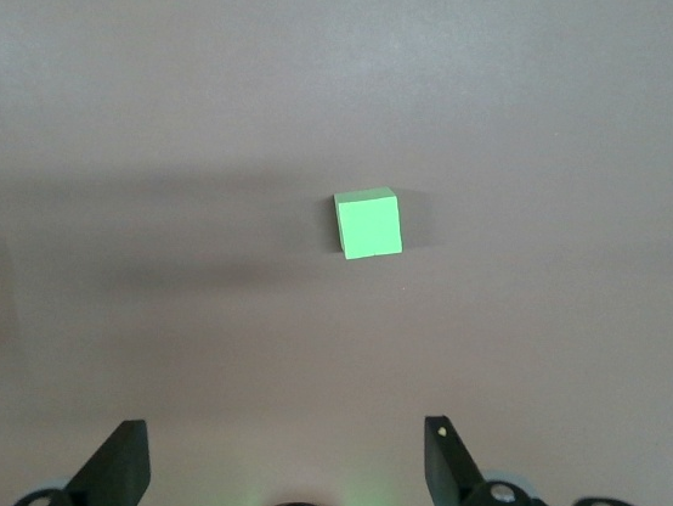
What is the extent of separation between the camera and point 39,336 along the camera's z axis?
0.57m

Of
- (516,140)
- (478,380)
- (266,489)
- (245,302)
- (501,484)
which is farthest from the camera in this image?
(266,489)

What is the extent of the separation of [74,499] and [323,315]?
46.5cm

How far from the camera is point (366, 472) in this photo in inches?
25.37

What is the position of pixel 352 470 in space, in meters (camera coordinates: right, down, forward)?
(0.022, 0.297, 0.642)

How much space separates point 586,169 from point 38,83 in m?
0.60

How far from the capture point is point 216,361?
585 millimetres

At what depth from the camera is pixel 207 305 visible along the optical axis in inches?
22.12

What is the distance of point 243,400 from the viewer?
0.60m

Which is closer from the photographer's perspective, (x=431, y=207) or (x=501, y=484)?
(x=501, y=484)

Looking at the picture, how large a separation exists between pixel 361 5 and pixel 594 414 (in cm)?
57.9

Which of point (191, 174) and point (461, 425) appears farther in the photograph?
point (461, 425)

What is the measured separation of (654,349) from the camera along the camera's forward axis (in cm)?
59.9

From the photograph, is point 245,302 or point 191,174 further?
point 245,302

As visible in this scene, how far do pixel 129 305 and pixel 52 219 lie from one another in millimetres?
131

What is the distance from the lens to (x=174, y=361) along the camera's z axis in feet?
1.91

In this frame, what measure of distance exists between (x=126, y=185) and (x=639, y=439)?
729mm

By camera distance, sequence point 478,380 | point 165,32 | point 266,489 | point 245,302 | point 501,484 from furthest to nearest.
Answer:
point 266,489
point 478,380
point 245,302
point 165,32
point 501,484

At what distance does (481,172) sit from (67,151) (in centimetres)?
45.6

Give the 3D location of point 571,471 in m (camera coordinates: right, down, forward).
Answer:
(0.323, 0.301, 0.655)

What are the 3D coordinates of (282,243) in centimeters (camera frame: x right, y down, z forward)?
(-6.3, -1.0, 54.2)

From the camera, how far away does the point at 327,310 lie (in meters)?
0.57

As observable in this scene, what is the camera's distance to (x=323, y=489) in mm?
651
